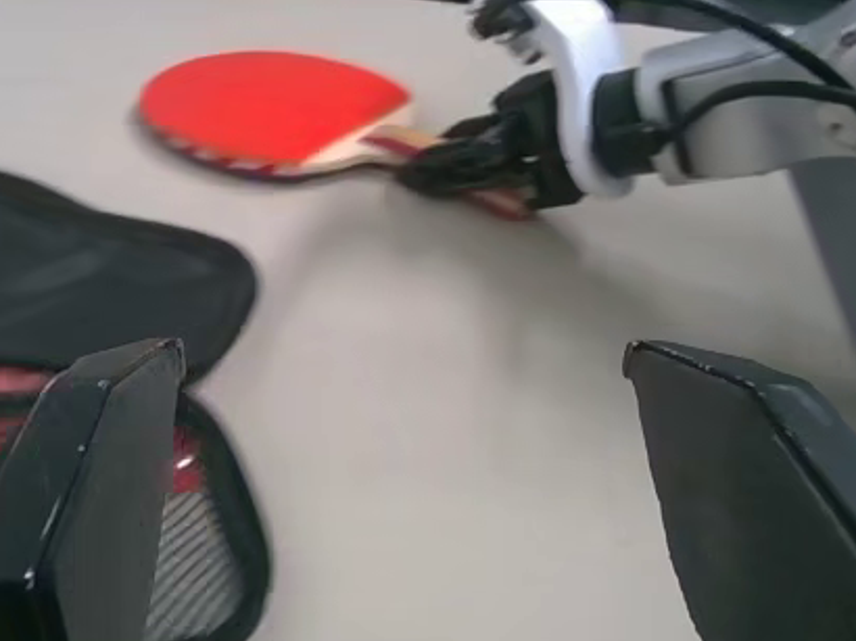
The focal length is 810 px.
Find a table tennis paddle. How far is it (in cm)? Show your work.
Location: (328, 124)
Edge pixels: (140, 116), (412, 116)
Apparent size = 412 − 140 = 272 px
Physical size ≈ 17.5 cm
Distance from the camera = focal length × physical size / apparent size = 810 × 17.5 / 272 = 52.1 cm
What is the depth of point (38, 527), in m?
0.061
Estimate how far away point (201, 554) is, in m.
0.268
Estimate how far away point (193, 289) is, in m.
0.384
